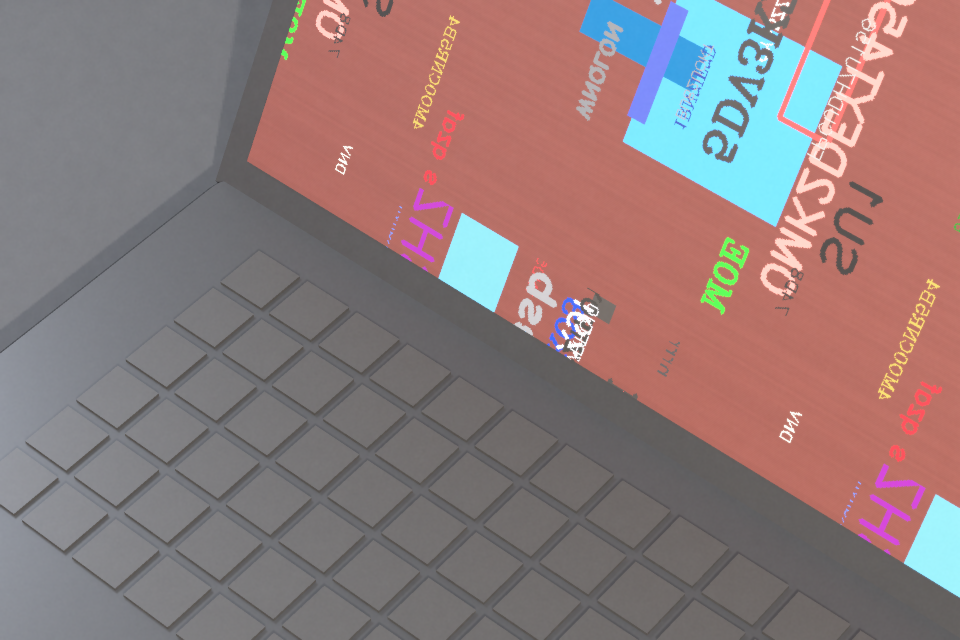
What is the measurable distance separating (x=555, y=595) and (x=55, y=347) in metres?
0.16

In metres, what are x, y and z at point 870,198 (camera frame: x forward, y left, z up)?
(0.631, -0.098, 0.030)

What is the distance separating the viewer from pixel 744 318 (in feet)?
2.15

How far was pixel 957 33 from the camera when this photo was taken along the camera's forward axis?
24.09 inches

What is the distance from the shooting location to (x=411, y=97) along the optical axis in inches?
27.76

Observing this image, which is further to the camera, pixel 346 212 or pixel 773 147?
pixel 346 212

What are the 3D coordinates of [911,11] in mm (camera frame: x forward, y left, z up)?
(618, -106, 76)

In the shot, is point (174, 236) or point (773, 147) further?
point (174, 236)

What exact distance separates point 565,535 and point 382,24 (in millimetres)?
156

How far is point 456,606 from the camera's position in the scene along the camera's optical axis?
643mm

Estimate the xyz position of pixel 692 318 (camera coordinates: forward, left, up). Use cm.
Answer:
(66.5, -5.6, 0.0)

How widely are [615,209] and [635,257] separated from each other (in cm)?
1.4

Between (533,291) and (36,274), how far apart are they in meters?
0.15

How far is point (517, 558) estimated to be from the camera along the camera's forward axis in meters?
0.65

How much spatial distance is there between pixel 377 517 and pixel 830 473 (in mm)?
119

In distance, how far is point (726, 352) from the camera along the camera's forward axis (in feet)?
2.17

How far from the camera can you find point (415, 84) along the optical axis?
704mm

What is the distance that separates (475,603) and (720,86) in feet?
0.48

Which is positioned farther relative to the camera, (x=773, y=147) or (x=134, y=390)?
(x=134, y=390)

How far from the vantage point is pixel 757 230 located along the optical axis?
2.133 ft

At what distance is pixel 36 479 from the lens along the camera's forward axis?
67.2cm
